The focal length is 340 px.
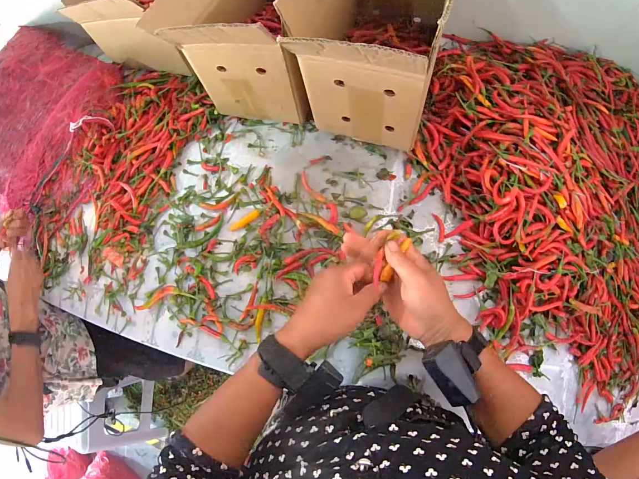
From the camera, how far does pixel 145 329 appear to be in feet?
1.60

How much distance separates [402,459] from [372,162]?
0.41 meters

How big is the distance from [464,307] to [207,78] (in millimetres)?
501

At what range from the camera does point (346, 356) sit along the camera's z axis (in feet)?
1.44

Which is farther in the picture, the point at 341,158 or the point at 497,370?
the point at 341,158

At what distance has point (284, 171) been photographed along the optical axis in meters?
0.52

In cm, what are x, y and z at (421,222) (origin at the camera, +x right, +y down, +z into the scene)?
(14.9, -2.7, 48.8)

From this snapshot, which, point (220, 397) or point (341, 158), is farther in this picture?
point (341, 158)

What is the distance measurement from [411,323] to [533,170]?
0.29m

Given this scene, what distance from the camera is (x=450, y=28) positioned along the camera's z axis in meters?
0.56

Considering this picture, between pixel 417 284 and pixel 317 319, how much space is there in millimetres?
106

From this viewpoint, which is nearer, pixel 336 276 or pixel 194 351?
pixel 336 276

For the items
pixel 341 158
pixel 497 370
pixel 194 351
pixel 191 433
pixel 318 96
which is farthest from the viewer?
pixel 341 158

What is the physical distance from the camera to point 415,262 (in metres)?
0.35

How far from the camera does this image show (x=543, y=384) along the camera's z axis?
408 mm

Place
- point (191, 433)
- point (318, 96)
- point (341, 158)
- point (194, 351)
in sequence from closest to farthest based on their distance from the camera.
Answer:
point (191, 433) < point (318, 96) < point (194, 351) < point (341, 158)

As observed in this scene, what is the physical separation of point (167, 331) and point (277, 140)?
34.8 centimetres

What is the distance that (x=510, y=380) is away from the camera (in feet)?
0.97

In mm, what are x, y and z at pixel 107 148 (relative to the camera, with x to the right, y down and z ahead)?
(-400, -189, 550)

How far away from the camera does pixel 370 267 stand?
377 millimetres

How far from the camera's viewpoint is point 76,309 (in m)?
0.51

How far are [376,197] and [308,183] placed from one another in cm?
10.2

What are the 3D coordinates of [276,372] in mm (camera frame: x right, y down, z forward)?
(-41, 124, 305)
